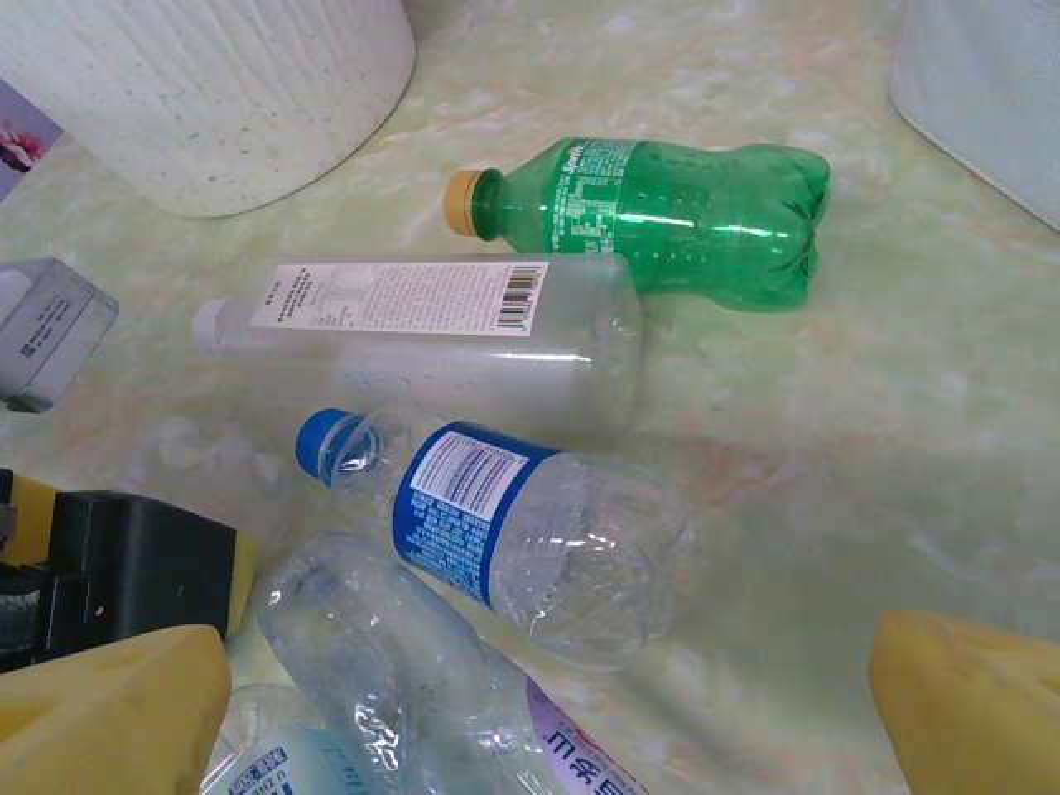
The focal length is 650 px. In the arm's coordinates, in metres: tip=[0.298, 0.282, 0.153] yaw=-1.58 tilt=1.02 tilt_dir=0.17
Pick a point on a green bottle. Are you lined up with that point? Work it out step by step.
Green bottle: pixel (716, 224)
Spot straight below the gripper: (669, 729)
Error right in the image ~ 0.044 m
Error up in the image ~ 0.156 m
Image right, in the arm's axes = (cos(yaw), sin(yaw)) = (cos(-1.58), sin(-1.58)) = (-0.009, -1.000)
Image up, in the arm's axes = (-sin(yaw), cos(yaw)) = (1.000, -0.009)
Move = error right * image right + error up * image up = 0.044 * (-0.009, -1.000) + 0.156 * (1.000, -0.009) = (0.156, -0.045) m
New position = tip + move = (0.298, 0.282) + (0.156, -0.045) = (0.454, 0.237) m
Length of the move = sqrt(0.156**2 + (-0.045)**2) = 0.162 m
Lined up (within 0.02 m)? 0.162 >= 0.02, so no
